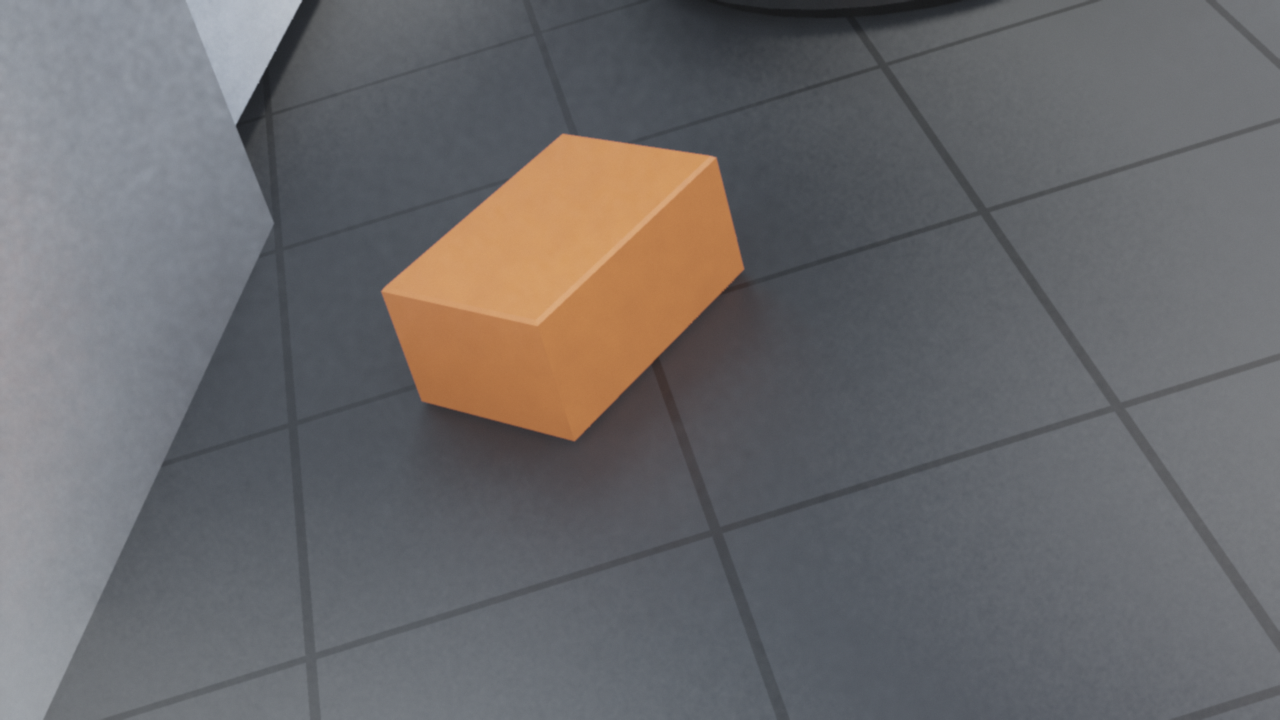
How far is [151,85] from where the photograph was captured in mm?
344

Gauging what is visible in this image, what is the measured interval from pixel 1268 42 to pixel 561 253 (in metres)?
0.13

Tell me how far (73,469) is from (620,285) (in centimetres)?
8.4

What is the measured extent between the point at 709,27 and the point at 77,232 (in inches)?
5.78

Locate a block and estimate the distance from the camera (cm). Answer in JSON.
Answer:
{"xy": [566, 283], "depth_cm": 30.3}

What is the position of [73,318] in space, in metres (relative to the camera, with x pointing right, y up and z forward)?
(-0.084, 0.006, 0.308)

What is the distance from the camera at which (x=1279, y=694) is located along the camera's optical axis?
0.776 ft

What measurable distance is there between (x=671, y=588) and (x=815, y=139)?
0.12 metres

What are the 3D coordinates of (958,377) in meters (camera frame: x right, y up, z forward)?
(0.046, -0.003, 0.299)

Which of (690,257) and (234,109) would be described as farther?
(234,109)

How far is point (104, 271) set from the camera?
0.32m

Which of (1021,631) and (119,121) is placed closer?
(1021,631)

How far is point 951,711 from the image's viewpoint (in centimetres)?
24.7

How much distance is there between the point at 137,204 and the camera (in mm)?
334

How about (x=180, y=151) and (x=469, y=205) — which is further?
(x=469, y=205)

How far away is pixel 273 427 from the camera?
33.1 centimetres

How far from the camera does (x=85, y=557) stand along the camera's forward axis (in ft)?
0.99

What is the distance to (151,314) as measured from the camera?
1.094 feet
